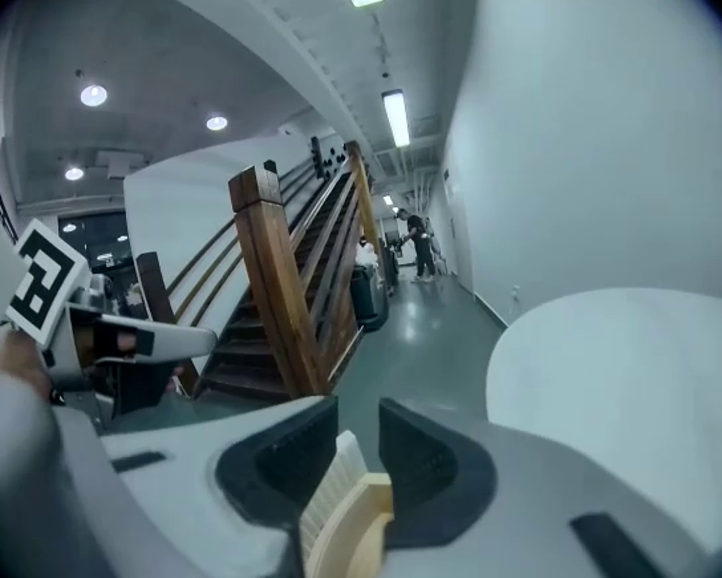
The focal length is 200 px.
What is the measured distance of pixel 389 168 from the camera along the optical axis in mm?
3700

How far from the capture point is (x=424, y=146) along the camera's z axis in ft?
9.20

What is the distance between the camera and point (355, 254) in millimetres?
2180

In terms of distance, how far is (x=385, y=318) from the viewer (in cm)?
236.3

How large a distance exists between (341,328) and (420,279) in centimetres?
285.9

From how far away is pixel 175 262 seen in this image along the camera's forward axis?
1.46 meters

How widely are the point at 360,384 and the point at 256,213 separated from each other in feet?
3.97

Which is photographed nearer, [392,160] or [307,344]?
[307,344]

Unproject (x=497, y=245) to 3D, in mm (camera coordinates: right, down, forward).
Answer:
(1145, -385, 1494)

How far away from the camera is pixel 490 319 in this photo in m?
1.79

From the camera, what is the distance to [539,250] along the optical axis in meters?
0.88

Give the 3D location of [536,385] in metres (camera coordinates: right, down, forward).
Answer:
(0.143, 0.076, 0.119)

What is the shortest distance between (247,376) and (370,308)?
135.4cm

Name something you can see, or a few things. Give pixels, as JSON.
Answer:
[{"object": "drawer", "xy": [344, 548]}]

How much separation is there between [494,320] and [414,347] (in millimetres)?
846

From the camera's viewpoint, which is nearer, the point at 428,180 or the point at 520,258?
the point at 520,258

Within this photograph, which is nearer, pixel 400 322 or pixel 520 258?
pixel 520 258

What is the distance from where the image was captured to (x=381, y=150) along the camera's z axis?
2.96 m
